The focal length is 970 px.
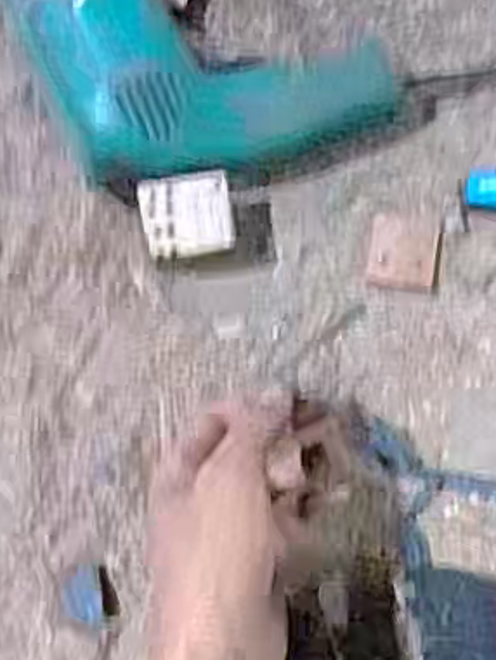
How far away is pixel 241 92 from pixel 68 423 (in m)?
0.21

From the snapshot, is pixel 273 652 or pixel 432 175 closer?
pixel 273 652

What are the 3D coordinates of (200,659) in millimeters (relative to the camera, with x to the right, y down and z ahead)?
(-18, 122, 356)

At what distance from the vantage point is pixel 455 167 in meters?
0.54

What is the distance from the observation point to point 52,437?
1.680ft

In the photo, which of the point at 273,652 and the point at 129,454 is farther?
the point at 129,454

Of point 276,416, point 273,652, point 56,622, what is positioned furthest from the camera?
point 56,622

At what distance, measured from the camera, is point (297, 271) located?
1.745 ft

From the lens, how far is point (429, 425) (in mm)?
509

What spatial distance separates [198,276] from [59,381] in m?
0.09

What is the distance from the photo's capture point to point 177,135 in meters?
0.52

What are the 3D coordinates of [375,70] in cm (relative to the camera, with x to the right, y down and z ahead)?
(7.4, -15.0, 56.1)

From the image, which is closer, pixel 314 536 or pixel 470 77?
pixel 314 536

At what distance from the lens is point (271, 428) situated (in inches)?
16.50

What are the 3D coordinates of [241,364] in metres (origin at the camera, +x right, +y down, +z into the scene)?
(-0.003, 0.019, 0.520)

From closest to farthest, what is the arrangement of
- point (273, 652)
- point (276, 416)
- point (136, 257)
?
1. point (273, 652)
2. point (276, 416)
3. point (136, 257)

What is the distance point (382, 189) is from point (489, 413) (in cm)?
13.7

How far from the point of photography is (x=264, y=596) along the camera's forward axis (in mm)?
380

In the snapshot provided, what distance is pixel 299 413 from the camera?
0.46 meters

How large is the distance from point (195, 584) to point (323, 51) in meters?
0.33

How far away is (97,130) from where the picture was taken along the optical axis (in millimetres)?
502

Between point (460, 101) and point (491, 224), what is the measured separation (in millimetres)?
79

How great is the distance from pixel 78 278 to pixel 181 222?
7.0 centimetres
